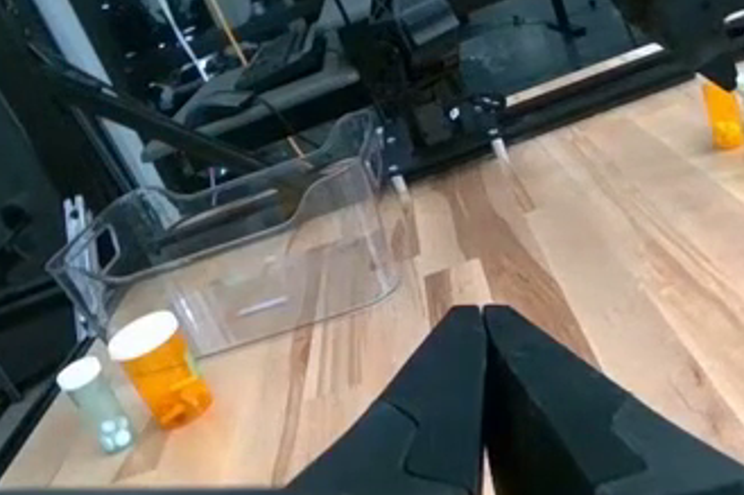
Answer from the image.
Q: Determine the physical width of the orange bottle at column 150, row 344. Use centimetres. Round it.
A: 4
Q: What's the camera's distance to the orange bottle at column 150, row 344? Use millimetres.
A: 452
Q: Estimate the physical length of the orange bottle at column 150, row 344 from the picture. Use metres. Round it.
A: 0.07
